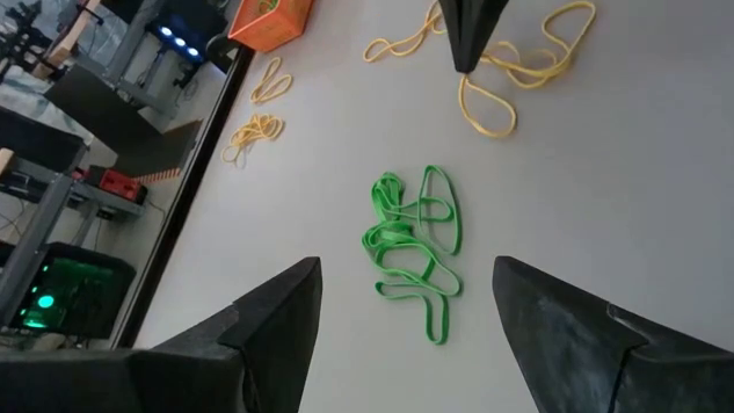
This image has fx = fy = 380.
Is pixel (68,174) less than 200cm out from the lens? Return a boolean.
False
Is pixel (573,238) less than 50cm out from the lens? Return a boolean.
True
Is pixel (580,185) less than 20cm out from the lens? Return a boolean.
False
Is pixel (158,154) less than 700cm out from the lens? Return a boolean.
True
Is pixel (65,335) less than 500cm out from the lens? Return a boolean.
True
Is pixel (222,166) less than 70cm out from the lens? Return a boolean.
True
